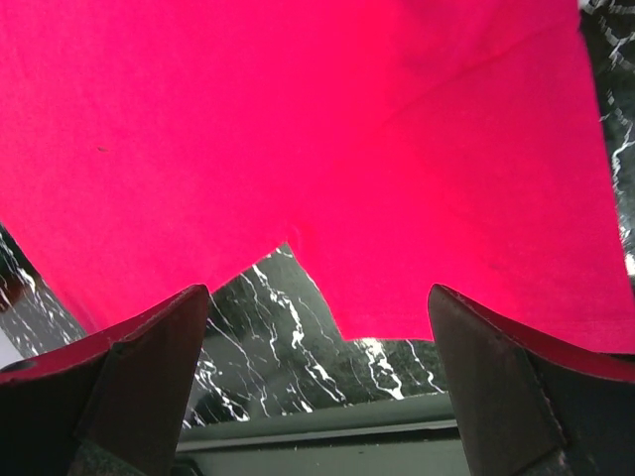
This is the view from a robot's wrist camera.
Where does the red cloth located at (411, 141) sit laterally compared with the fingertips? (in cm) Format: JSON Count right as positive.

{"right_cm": 5.5}

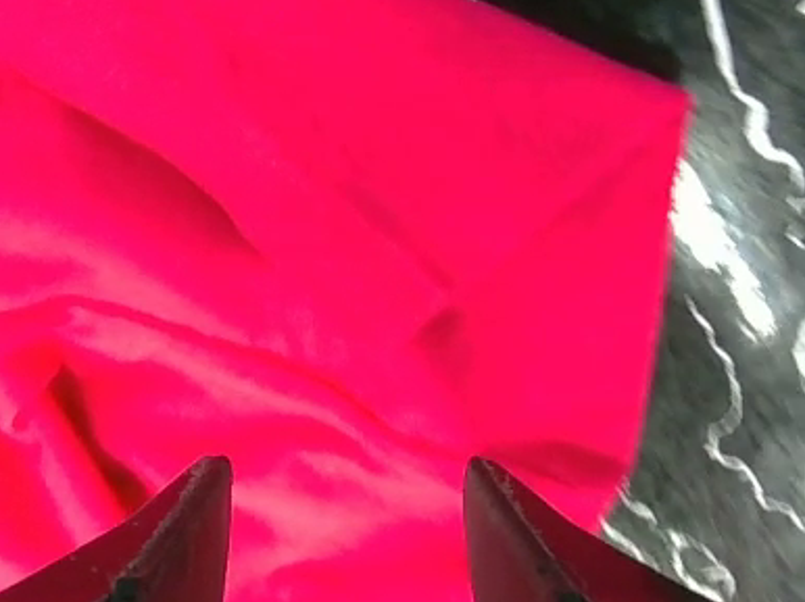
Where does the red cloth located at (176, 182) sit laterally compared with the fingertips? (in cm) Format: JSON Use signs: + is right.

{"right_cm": -3.5}

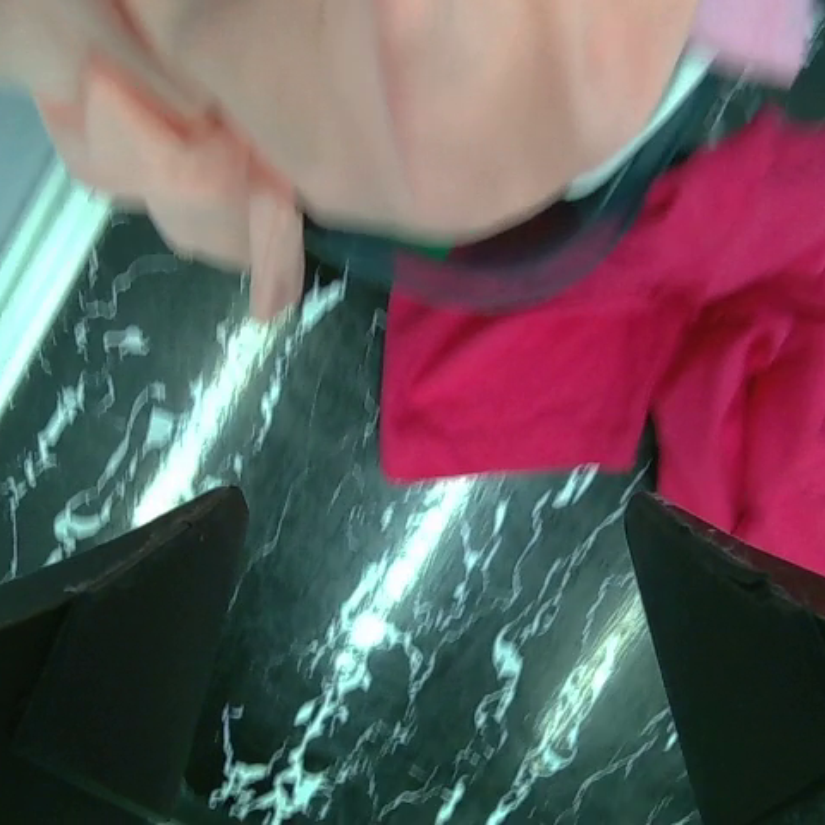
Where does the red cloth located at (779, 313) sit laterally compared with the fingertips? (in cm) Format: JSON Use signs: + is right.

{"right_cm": 16.6}

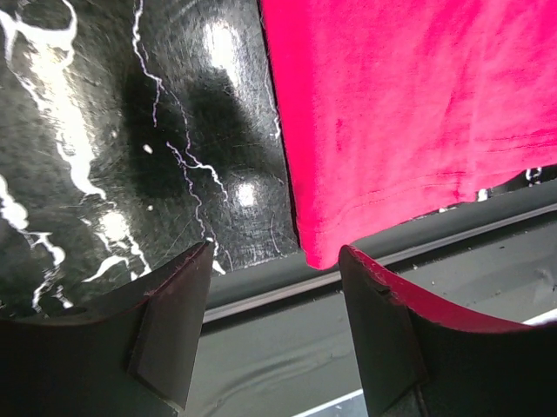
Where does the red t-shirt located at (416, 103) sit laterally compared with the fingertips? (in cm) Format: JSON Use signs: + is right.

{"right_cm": 7.5}

